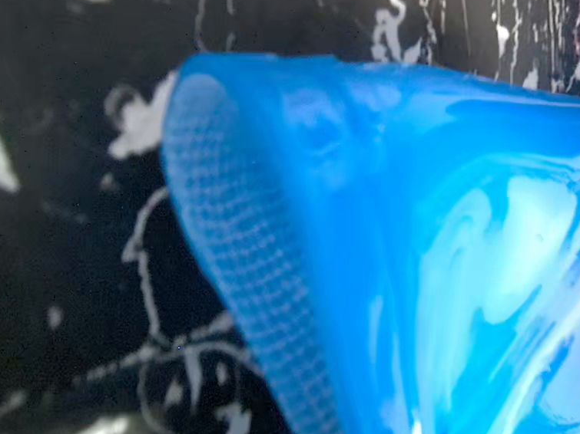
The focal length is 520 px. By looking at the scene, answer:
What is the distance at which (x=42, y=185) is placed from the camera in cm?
7.4

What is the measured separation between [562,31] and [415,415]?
0.13m

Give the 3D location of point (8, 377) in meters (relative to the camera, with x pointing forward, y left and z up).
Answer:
(0.075, 0.033, -0.018)

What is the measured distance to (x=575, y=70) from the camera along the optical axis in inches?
6.14

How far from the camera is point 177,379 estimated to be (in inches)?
3.47

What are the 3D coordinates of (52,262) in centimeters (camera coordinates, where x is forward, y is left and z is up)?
(7.6, 2.9, -0.5)

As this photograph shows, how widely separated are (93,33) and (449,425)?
0.09 meters

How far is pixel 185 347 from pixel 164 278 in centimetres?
1.1

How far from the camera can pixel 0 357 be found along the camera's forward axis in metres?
0.07

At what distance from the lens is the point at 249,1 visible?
8.5 centimetres

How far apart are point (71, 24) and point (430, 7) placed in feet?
0.24

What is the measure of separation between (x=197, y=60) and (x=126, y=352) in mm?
40

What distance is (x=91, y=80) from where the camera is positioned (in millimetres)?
75

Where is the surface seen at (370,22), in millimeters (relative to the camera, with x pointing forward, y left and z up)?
(100, -16, 37)

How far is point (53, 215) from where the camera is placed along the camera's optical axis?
0.246 ft

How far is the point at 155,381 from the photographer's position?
86mm

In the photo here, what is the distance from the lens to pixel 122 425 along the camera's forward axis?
0.277 feet

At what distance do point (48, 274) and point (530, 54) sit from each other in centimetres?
12.8
